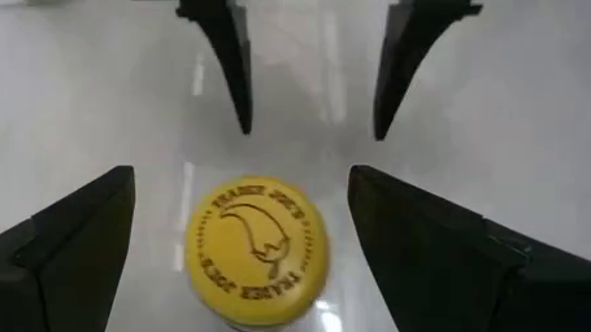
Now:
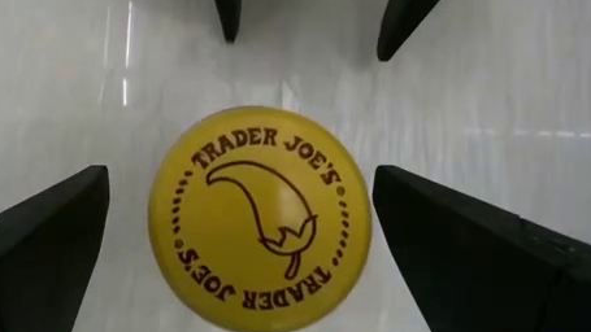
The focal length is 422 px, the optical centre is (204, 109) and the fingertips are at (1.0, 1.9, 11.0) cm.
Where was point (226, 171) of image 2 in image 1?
[232, 210]
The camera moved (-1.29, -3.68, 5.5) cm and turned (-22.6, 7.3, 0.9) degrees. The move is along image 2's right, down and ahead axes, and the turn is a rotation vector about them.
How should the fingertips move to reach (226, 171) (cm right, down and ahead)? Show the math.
In image 1: (232, 210)
Lens distortion: small
Corrected for the turn = (232, 210) rotated by (22.6, -7.3, -0.9) degrees = (178, 41)
Parallax in y = 41 − 171 = -130 px
Pixels from centre = 41 − 109 = -68 px
Depth = (focal length × move down − pixels from centre × move ahead) / parallax = (422 × (-3.68) − (-68) × 5.5) / (-130) = (-1552.96 − (-374)) / (-130) = -1178.96 / (-130) = 9.1 cm
Right of the camera = (x − centre x) × depth / focal length = (226 − 204) × 9.1 / 422 = 0.5 cm
Down from the camera = (y − centre y) × depth / focal length = (171 − 109) × 9.1 / 422 = 1.3 cm
From the fingertips = (right, down, depth) − fingertips = (0.5, 1.3, 9.1) − (1.0, 1.9, 11.0) = (-0.5, -0.6, -1.9) cm
Between the fingers? maybe
